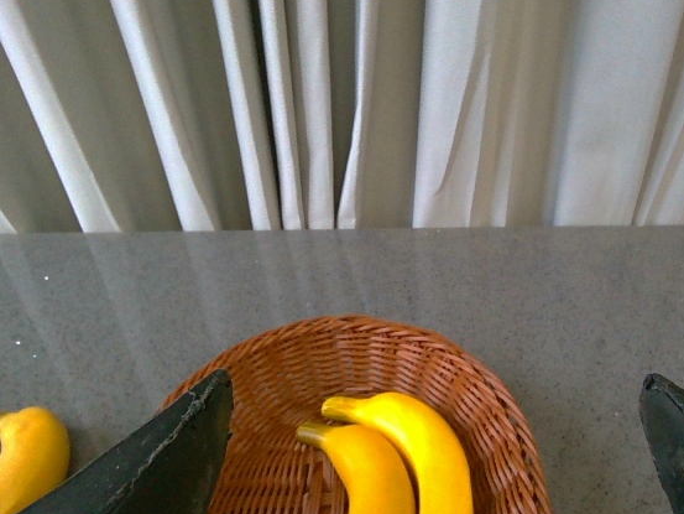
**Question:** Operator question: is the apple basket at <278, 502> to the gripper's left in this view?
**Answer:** Yes.

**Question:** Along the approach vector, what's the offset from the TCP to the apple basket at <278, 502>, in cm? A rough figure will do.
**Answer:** 12cm along the approach axis.

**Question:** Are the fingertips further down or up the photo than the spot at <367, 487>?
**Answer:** The fingertips are further up in the photo.

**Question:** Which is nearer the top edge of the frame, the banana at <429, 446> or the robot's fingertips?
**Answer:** The robot's fingertips are closer to the top edge than the banana at <429, 446>.

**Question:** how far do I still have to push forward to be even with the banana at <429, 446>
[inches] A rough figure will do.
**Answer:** Close to 5in.

